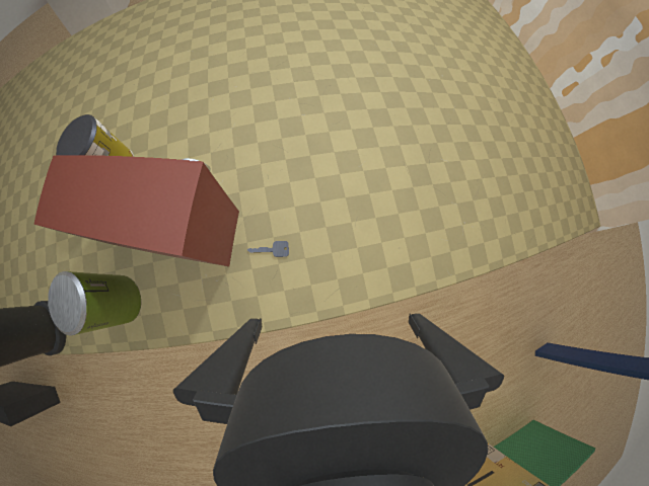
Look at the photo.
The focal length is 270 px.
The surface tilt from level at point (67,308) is 0 deg.
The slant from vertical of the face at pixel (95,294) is 0 deg.
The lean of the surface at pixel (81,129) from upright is 90 deg.
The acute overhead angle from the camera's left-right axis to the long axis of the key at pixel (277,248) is 3 deg.
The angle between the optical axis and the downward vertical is 10 deg.
